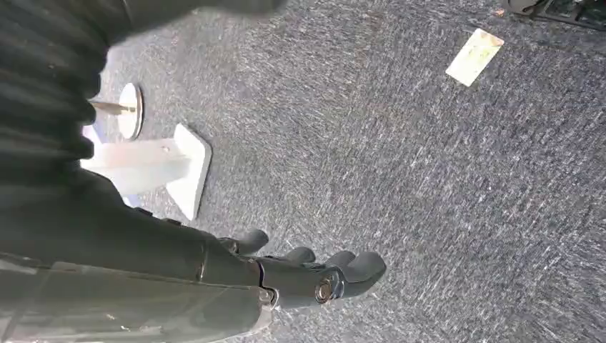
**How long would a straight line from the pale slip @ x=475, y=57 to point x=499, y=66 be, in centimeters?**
About 4.4 cm.

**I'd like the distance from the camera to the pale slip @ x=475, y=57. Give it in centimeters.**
About 55.0 cm.

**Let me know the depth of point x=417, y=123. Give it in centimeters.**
About 62.3 cm.

